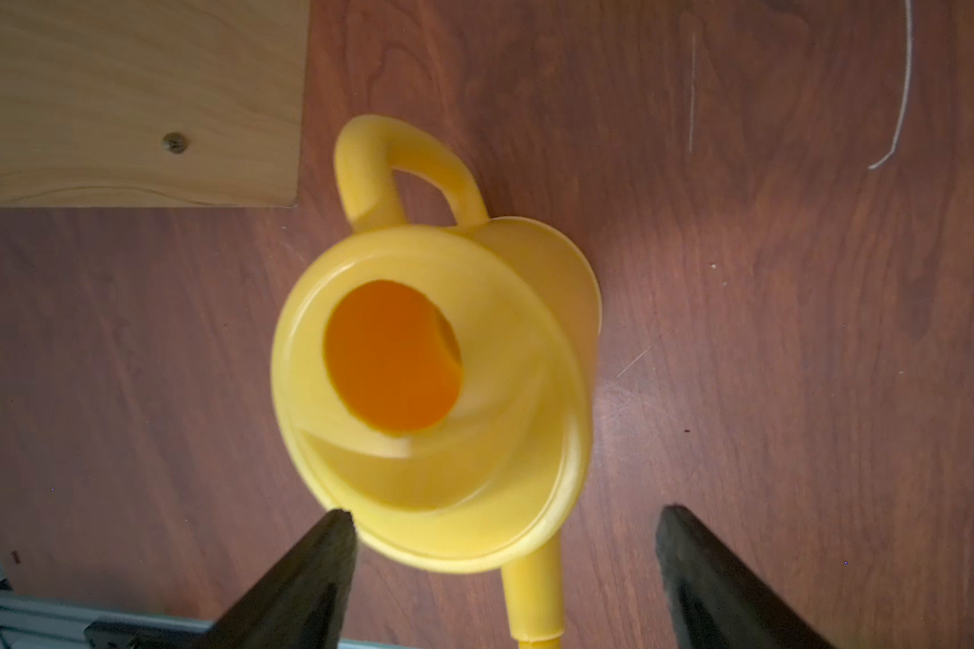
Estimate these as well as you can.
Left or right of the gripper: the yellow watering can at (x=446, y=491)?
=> left
